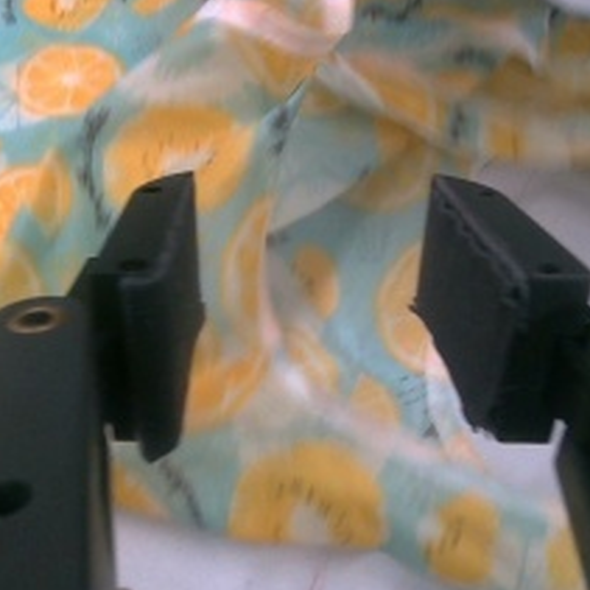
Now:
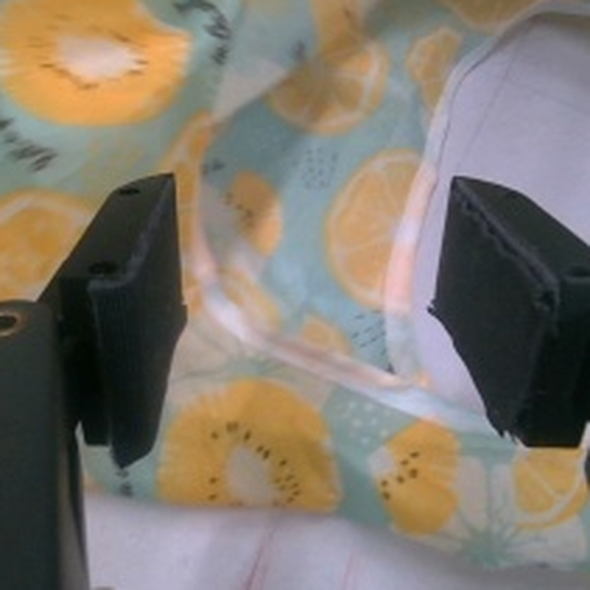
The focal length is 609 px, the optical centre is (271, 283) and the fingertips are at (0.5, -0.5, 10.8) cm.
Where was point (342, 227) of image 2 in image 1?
[392, 299]
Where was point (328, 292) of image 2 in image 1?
[378, 355]
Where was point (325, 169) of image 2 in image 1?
[378, 245]
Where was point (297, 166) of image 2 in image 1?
[353, 240]
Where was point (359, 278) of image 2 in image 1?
[405, 345]
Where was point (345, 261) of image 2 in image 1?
[393, 329]
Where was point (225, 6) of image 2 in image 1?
[288, 109]
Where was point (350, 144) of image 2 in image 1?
[401, 223]
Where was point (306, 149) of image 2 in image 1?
[361, 226]
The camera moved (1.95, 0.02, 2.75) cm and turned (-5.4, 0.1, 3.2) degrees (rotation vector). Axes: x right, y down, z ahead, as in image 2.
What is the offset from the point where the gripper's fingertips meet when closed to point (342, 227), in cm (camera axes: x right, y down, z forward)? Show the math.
Same point in image 1: (392, 299)
Lens distortion: small
Without the rotation = (392, 299) rotated by (5.4, -0.1, -3.2) degrees = (390, 235)
Shift in x = 390 - 342 = 48 px
Pixels from centre = 390 - 271 = 119 px
Depth = (focal length · move right - pixels from centre · move ahead) / shift = (609 · 1.95 - 119 · 2.75) / 48 = (1187.55 - 327.25) / 48 = 860.3 / 48 = 17.9 cm
Right of the camera = (x - centre x) · depth / focal length = (342 - 271) · 17.9 / 609 = 2.1 cm
Down from the camera = (y - centre y) · depth / focal length = (227 - 283) · 17.9 / 609 = -1.6 cm
Offset = (right, down, depth) - fingertips = (2.1, -1.6, 17.9) - (0.5, -0.5, 10.8) = (1.6, -1.1, 7.1) cm
Between the fingers? no
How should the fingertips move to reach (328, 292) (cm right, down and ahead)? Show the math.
Same point in image 1: (378, 355)
Lens distortion: small
Without the rotation = (378, 355) rotated by (5.4, -0.1, -3.2) degrees = (378, 291)
Shift in x = 378 - 328 = 50 px
Pixels from centre = 378 - 271 = 107 px
Depth = (focal length · move right - pixels from centre · move ahead) / shift = (609 · 1.95 - 107 · 2.75) / 50 = (1187.55 - 294.25) / 50 = 893.3 / 50 = 17.9 cm
Right of the camera = (x - centre x) · depth / focal length = (328 - 271) · 17.9 / 609 = 1.7 cm
Down from the camera = (y - centre y) · depth / focal length = (292 - 283) · 17.9 / 609 = 0.3 cm
Offset = (right, down, depth) - fingertips = (1.7, 0.3, 17.9) - (0.5, -0.5, 10.8) = (1.2, 0.8, 7.1) cm
Between the fingers? no
